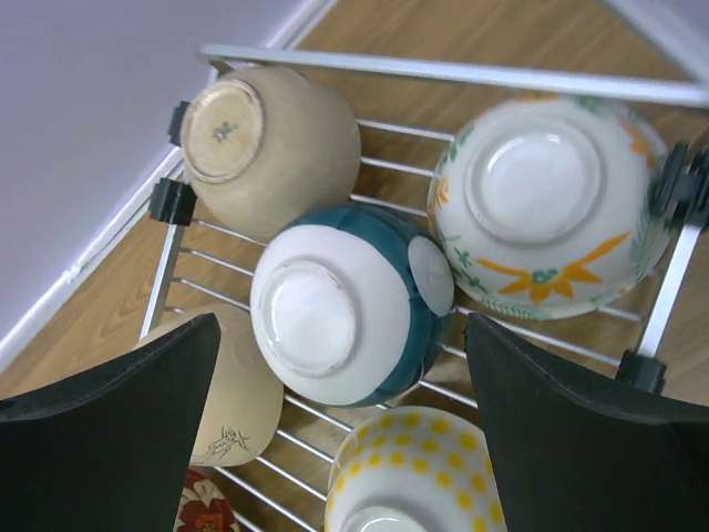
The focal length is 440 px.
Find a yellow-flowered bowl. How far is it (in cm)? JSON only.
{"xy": [547, 232], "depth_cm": 17.8}
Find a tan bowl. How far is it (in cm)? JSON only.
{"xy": [271, 146], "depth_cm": 23.2}
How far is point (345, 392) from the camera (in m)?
0.21
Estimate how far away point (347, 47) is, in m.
0.34
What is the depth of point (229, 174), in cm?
23.8
